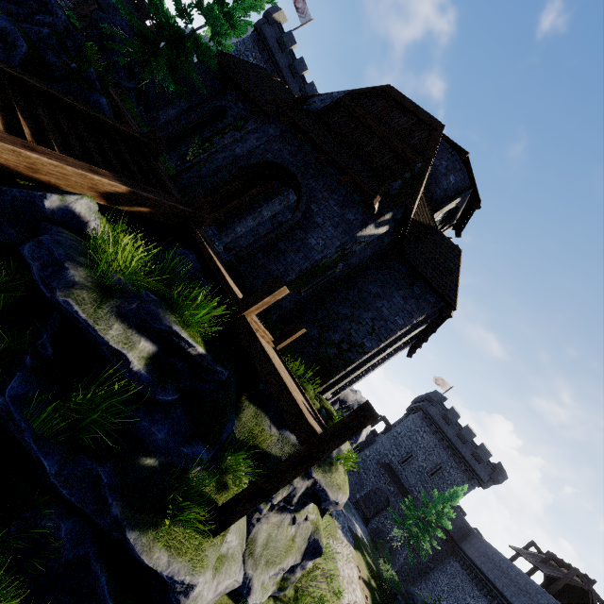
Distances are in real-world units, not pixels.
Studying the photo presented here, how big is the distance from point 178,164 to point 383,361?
1457 centimetres

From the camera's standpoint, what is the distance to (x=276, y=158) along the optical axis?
438 inches

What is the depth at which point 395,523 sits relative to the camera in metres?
28.4

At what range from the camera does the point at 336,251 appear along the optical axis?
954cm

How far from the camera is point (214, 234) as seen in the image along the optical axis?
1365cm

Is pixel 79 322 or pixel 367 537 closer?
pixel 79 322

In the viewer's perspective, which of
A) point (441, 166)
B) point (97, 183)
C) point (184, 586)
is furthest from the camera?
point (441, 166)

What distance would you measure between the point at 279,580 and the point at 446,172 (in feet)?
55.5

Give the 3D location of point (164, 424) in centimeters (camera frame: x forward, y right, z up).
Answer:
(470, -213, -190)

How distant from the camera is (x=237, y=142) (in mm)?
11617

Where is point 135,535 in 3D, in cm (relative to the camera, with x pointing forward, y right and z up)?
(380, -210, -294)

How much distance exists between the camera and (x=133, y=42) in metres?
14.5

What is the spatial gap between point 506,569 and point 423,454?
1199 cm

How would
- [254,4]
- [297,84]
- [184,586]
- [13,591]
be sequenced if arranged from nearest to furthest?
1. [13,591]
2. [184,586]
3. [254,4]
4. [297,84]

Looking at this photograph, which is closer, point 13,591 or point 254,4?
point 13,591

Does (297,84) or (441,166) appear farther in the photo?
(297,84)

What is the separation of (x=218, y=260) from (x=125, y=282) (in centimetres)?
394

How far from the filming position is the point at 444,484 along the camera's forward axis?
3606 cm

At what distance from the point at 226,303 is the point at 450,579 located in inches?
1620

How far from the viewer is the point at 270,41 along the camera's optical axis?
3228 cm

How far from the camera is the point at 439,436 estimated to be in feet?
125

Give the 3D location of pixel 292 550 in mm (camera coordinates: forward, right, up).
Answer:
(8953, -294, -7372)

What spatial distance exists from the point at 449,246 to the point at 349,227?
21.3 ft
